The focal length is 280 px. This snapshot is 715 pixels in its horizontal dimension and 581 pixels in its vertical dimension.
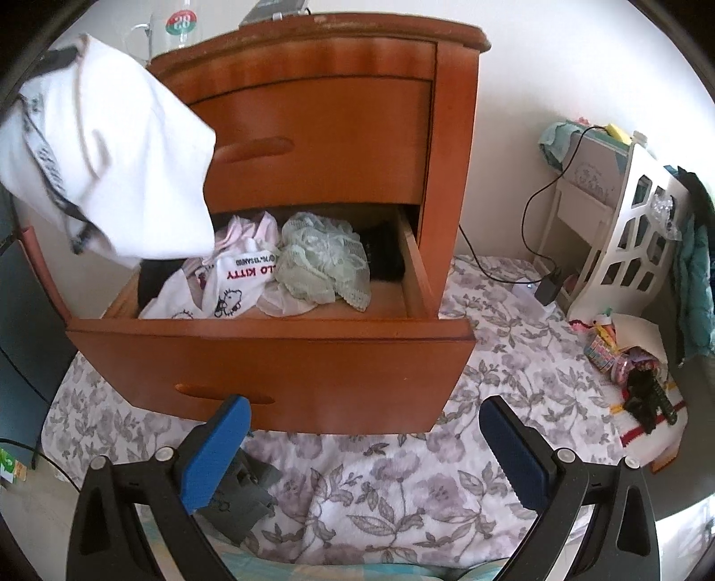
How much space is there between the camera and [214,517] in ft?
0.757

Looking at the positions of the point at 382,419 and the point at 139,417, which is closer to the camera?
the point at 382,419

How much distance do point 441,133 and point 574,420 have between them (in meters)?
0.493

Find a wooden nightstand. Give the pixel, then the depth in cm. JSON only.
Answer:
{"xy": [339, 148], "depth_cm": 24.9}

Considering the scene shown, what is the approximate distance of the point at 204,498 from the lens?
6.2 cm

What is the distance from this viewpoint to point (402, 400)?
0.203 metres

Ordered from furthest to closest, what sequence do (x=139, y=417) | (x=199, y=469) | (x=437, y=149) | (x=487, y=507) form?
(x=139, y=417), (x=487, y=507), (x=437, y=149), (x=199, y=469)

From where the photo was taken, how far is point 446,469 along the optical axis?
0.325 metres

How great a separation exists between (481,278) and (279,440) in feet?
1.875

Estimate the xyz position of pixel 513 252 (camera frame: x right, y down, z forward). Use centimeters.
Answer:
(45.0, -18.5, 71.4)

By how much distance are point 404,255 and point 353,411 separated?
0.189 m

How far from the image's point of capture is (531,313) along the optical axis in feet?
1.789

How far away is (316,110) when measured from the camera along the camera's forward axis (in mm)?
218

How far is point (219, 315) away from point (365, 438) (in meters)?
0.256

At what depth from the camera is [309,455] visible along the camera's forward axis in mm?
343

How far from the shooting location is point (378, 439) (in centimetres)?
36.4

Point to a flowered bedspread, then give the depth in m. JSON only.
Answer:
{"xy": [402, 487], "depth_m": 0.311}

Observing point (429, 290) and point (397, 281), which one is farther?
point (397, 281)

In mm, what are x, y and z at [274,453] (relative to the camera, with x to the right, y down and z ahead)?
(-124, 198, 342)

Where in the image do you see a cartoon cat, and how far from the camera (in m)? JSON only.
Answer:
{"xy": [232, 299], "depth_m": 0.290}
